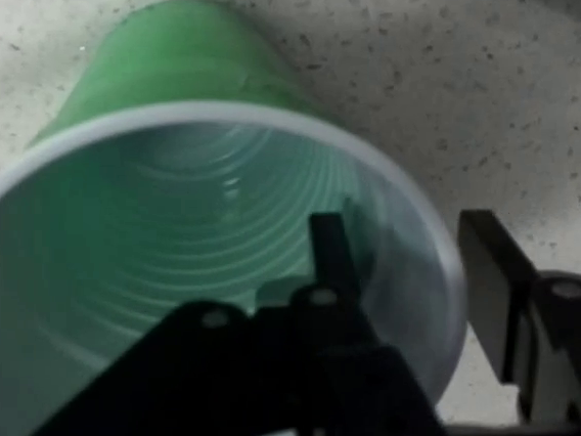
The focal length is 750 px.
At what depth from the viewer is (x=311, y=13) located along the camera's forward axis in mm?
215

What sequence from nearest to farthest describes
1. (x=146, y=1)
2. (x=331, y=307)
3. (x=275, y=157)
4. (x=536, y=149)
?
1. (x=331, y=307)
2. (x=146, y=1)
3. (x=275, y=157)
4. (x=536, y=149)

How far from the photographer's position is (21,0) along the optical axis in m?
0.200

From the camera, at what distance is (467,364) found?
0.298 metres

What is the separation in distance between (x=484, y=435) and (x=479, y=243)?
0.063 meters

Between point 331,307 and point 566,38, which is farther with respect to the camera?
point 566,38

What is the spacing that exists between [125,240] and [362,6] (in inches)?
3.78

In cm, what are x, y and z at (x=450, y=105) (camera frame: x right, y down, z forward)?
(5.0, -3.6, 23.8)

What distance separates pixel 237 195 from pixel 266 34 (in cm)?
5.0

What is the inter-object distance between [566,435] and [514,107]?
15.9 centimetres

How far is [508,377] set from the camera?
146 millimetres

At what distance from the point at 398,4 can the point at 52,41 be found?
100 mm

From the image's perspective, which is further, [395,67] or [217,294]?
[395,67]

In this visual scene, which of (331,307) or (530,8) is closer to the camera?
(331,307)

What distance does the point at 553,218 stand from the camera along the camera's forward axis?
0.267m

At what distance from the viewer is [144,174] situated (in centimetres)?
23.1

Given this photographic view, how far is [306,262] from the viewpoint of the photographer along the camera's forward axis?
0.201 m

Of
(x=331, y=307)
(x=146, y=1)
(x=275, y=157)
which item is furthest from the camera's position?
(x=275, y=157)

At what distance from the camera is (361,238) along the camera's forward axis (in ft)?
0.599

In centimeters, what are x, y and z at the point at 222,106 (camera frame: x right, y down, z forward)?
(-1.1, -1.7, 11.5)

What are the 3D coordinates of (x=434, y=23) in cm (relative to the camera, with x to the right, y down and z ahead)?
(4.3, -5.8, 22.2)

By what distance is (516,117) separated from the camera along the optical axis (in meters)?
0.243
